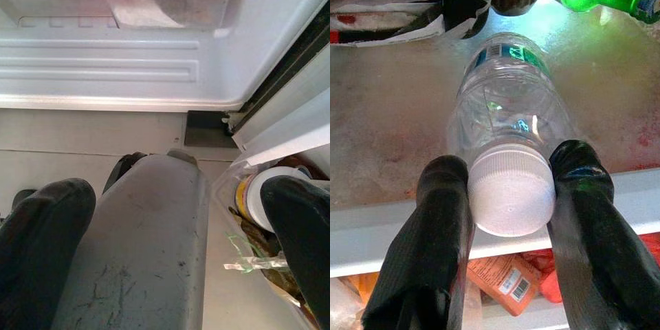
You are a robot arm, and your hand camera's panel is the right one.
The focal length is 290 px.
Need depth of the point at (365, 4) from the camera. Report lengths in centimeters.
Seen from the camera, the point at (365, 4) lies at a depth of 25.7 cm.
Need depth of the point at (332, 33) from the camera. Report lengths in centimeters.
Seen from the camera, the point at (332, 33) lies at a depth of 26.8 cm.
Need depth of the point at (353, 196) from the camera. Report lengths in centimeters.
Seen from the camera, the point at (353, 196) lies at a depth of 16.0 cm.
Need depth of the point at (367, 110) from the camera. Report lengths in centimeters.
Seen from the camera, the point at (367, 110) lies at a depth of 21.7 cm.
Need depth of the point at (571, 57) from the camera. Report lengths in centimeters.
Seen from the camera, the point at (571, 57) lies at a depth of 27.0 cm.
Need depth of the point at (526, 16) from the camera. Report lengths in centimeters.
Seen from the camera, the point at (526, 16) lies at a depth of 33.7 cm.
